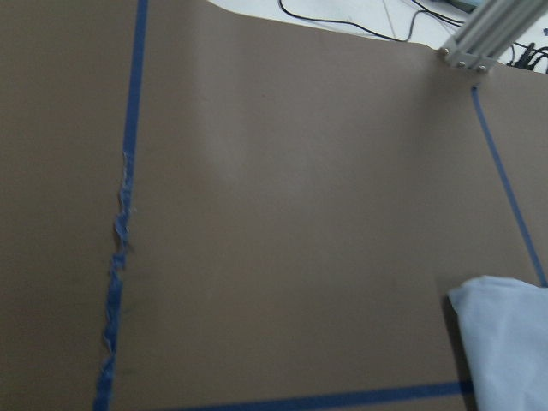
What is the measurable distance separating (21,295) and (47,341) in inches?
1.38

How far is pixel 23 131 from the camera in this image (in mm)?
310

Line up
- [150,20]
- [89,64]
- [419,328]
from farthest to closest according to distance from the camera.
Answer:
[150,20], [89,64], [419,328]

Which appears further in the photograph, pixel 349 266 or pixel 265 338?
pixel 349 266

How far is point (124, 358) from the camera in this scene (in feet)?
0.856

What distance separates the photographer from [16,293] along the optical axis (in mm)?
259

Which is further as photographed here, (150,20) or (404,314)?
(150,20)

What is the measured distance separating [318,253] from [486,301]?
166 millimetres

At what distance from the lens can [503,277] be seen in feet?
1.259

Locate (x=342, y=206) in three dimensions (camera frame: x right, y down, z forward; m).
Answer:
(0.063, -0.001, 0.366)

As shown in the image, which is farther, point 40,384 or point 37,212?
point 37,212

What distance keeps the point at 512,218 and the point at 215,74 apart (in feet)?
1.131

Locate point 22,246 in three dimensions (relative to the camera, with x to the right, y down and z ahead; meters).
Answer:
(-0.173, 0.026, 0.273)

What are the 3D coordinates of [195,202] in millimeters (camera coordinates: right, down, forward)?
(-64, -4, 325)

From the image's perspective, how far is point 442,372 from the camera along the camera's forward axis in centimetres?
32.1

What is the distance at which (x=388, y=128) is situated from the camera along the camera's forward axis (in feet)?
1.412

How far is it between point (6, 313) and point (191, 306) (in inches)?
4.58

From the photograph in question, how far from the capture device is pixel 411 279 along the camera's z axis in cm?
35.2

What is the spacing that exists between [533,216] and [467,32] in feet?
0.769

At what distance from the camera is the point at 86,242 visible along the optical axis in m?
0.286

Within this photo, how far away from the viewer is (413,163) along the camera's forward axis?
417 mm

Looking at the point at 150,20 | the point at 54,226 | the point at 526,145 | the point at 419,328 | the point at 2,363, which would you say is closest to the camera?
the point at 2,363
